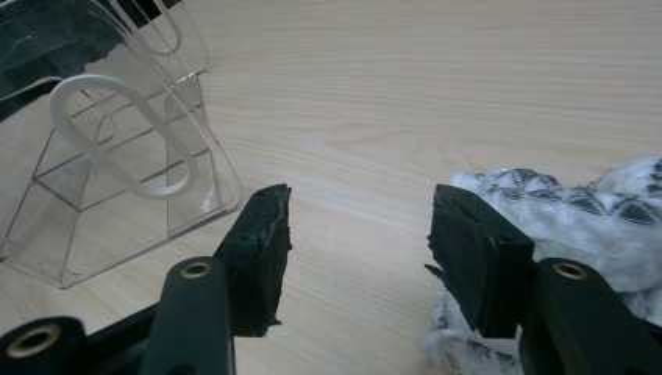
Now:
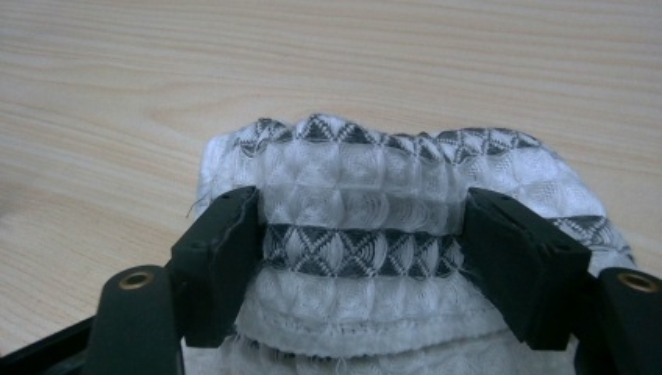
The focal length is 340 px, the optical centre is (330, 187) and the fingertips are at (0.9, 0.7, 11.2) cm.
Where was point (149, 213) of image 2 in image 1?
[341, 206]
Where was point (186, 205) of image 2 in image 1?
[368, 202]
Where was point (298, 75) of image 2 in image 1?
[438, 117]
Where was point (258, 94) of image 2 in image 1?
[409, 130]
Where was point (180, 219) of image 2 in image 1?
[363, 210]
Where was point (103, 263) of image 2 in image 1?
[315, 236]
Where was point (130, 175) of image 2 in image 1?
[324, 183]
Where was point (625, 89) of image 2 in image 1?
out of view
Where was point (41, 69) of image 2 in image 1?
[252, 117]
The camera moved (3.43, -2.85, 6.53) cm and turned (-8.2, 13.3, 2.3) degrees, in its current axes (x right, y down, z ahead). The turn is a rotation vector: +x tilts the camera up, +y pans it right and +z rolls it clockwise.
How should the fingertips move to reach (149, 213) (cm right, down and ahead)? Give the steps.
Match in image 1: (341, 206)
Lens distortion: small
Without the rotation = (341, 206) rotated by (8.2, -13.3, -2.3) degrees = (261, 158)
Disparity in x = 261 - 149 = 112 px
Pixels from centre = 261 - 330 = -69 px
Depth = (focal length × move right - pixels from centre × move ahead) / disparity = (340 × 3.43 - (-69) × 6.53) / 112 = (1166.2 - (-450.57)) / 112 = 1616.77 / 112 = 14.4 cm
Right of the camera = (x - centre x) × depth / focal length = (149 - 330) × 14.4 / 340 = -7.7 cm
Down from the camera = (y - centre y) × depth / focal length = (213 - 187) × 14.4 / 340 = 1.1 cm
From the fingertips = (right, down, depth) - fingertips = (-7.7, 1.1, 14.4) - (0.9, 0.7, 11.2) = (-8.6, 0.4, 3.2) cm
Between the fingers? no
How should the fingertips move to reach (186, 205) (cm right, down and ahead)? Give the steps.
Match in image 1: (368, 202)
Lens distortion: small
Without the rotation = (368, 202) rotated by (8.2, -13.3, -2.3) degrees = (288, 153)
Disparity in x = 288 - 186 = 102 px
Pixels from centre = 288 - 330 = -42 px
Depth = (focal length × move right - pixels from centre × move ahead) / disparity = (340 × 3.43 - (-42) × 6.53) / 102 = (1166.2 - (-274.26)) / 102 = 1440.46 / 102 = 14.1 cm
Right of the camera = (x - centre x) × depth / focal length = (186 - 330) × 14.1 / 340 = -6.0 cm
Down from the camera = (y - centre y) × depth / focal length = (205 - 187) × 14.1 / 340 = 0.7 cm
From the fingertips = (right, down, depth) - fingertips = (-6.0, 0.7, 14.1) - (0.9, 0.7, 11.2) = (-6.9, 0.0, 2.9) cm
Between the fingers? no
